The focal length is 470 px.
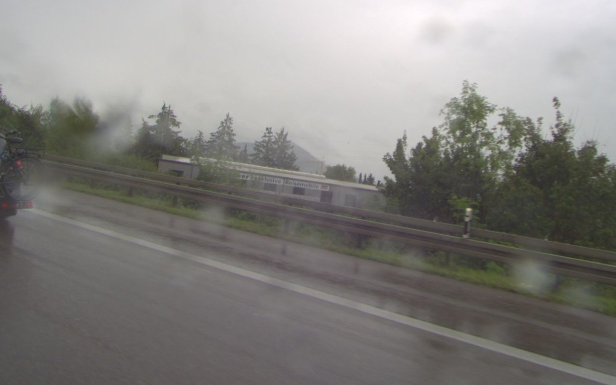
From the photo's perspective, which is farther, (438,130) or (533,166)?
(438,130)

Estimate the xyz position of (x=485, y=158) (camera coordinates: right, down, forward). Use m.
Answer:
(6.00, -1.11, 15.42)

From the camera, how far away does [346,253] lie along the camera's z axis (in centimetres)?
967

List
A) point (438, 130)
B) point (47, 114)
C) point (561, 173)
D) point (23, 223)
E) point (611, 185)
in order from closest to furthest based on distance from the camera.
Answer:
point (23, 223) < point (611, 185) < point (561, 173) < point (438, 130) < point (47, 114)

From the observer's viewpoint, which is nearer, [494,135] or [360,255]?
[360,255]

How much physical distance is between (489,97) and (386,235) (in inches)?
372

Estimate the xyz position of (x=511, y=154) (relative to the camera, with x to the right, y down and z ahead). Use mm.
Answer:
(6792, -1201, 15185)

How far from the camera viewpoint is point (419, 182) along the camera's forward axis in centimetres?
1876

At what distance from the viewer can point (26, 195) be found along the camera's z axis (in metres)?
6.68

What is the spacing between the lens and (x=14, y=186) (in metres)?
6.53

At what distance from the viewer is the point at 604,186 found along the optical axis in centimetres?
1347

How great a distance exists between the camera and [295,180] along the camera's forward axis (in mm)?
78504

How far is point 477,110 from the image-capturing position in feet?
53.9

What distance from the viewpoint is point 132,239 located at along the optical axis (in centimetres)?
795

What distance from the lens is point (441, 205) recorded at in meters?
17.3

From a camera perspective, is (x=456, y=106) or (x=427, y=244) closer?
(x=427, y=244)

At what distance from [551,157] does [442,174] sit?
3.87 meters

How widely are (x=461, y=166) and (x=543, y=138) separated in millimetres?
2873

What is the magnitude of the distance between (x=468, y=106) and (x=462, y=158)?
1881mm

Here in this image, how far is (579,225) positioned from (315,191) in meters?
65.2

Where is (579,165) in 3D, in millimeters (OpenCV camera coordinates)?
(8647, -829, 14450)

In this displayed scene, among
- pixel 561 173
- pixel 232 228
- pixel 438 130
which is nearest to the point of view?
pixel 232 228

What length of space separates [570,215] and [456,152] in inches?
183
